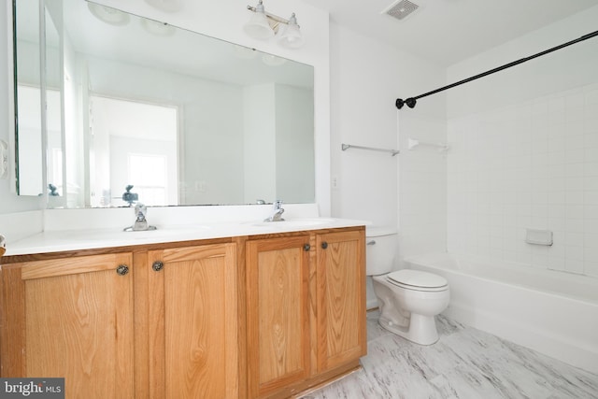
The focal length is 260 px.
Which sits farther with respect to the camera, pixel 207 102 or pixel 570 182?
pixel 570 182

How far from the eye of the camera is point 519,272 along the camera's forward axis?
2.25m

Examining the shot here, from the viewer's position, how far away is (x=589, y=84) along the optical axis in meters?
1.97

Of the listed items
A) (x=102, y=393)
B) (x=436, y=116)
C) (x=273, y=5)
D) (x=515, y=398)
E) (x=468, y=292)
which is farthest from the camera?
(x=436, y=116)

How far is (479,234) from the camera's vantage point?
102 inches

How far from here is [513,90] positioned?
2.39 meters

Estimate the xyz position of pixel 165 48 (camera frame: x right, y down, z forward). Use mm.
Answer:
(-733, -833, 1423)

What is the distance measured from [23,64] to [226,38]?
959 millimetres

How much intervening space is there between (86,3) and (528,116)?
10.6 ft

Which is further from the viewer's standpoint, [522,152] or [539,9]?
[522,152]

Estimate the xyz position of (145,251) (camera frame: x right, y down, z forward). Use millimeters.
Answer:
(-547, 186, 919)

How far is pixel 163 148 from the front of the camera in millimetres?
1424

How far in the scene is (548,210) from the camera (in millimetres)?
2166

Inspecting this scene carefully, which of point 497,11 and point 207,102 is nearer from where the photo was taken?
point 207,102

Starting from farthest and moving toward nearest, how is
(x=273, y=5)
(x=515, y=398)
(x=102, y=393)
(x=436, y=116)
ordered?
(x=436, y=116), (x=273, y=5), (x=515, y=398), (x=102, y=393)

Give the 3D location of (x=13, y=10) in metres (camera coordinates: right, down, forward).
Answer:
(-1.10, -0.73, 0.99)

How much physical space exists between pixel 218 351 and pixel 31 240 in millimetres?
771

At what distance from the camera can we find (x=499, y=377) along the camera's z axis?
1.45 meters

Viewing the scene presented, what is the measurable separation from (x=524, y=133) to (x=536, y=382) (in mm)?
1975

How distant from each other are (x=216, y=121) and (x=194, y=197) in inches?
18.7

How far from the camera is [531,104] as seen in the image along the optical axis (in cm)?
228

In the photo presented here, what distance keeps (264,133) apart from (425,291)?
151cm

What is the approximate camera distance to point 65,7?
1.23m
